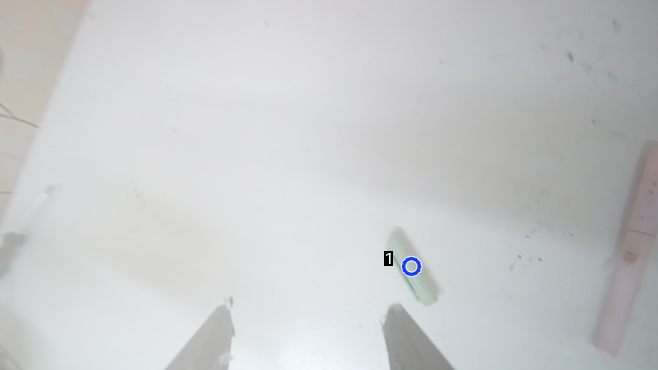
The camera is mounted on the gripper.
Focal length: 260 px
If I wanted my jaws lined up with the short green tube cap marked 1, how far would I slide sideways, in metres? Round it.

right: 0.09 meters

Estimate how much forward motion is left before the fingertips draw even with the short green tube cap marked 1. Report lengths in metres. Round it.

0.10 meters

